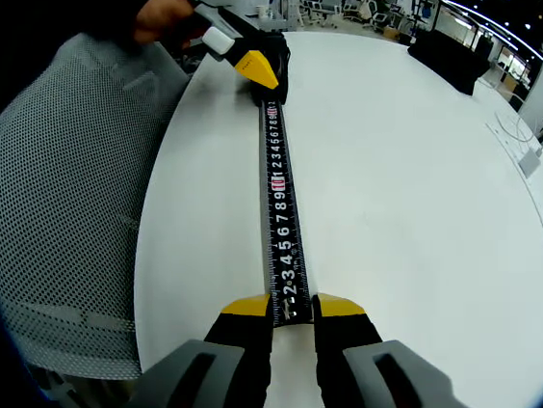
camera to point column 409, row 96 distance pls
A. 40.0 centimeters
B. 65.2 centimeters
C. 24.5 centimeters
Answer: C.
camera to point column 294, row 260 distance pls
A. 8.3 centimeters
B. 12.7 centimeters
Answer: B.
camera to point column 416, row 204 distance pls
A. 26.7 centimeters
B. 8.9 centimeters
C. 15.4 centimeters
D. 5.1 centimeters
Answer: C.
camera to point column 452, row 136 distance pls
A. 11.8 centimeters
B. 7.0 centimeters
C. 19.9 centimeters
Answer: C.
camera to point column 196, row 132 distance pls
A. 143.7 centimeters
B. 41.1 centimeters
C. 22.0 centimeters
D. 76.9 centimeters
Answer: C.
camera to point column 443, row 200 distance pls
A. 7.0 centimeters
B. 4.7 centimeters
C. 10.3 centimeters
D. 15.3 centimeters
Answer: D.
